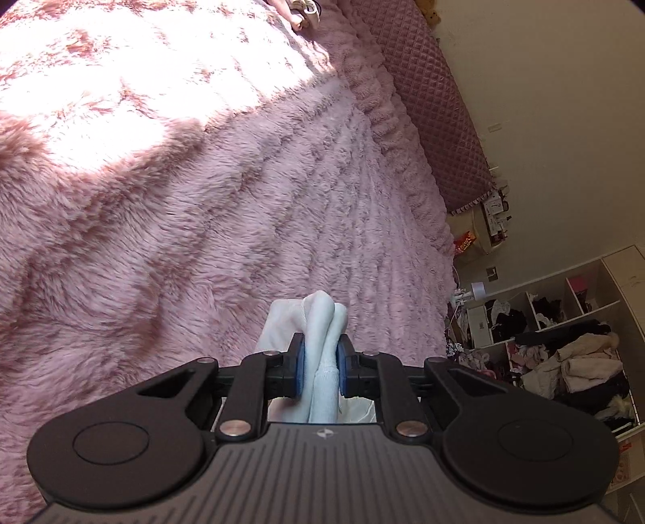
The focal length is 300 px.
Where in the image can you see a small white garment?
[323,323]

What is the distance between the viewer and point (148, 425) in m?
0.055

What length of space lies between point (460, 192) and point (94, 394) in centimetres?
197.3

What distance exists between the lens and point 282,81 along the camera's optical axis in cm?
48.2

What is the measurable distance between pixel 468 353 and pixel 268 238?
99.88 inches

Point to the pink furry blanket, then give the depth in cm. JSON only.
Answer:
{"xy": [161, 202], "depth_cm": 19.8}

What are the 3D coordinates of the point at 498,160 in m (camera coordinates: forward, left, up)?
(1.782, -1.240, 0.772)

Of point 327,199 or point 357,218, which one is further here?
point 357,218

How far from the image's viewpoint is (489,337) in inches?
93.81

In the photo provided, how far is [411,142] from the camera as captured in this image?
4.723 feet

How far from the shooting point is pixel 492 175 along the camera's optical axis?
1.856m

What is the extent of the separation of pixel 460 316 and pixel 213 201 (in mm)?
1669

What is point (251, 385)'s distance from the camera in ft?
0.265

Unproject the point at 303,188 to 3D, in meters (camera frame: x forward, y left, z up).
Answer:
(0.418, 0.029, 0.114)

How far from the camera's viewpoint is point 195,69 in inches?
10.31

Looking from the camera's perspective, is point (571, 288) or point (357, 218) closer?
point (357, 218)

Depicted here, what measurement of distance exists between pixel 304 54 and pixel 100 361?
84.1cm

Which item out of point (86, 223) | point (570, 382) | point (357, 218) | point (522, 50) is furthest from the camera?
point (570, 382)

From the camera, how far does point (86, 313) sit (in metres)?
0.126
